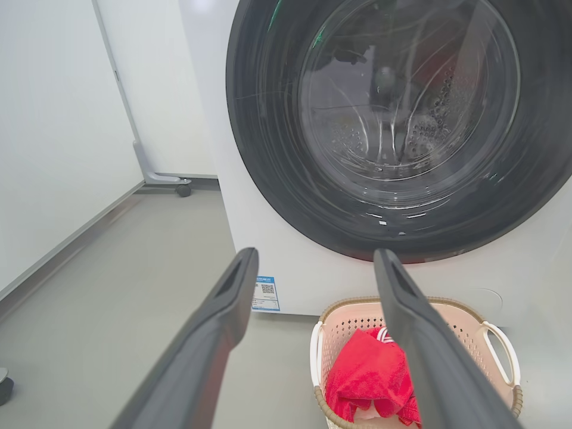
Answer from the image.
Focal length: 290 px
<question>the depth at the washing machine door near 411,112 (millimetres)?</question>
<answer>403</answer>
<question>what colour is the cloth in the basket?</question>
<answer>It's mostly bright red.</answer>
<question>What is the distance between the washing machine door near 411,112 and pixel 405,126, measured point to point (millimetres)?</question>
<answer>21</answer>
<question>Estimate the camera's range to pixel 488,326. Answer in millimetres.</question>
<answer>417</answer>
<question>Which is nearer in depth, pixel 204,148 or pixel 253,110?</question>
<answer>pixel 253,110</answer>
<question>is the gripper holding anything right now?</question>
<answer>No, the jaws are open with nothing held between them.</answer>
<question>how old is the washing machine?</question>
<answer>Can't tell the washing machine's age from this photo.</answer>
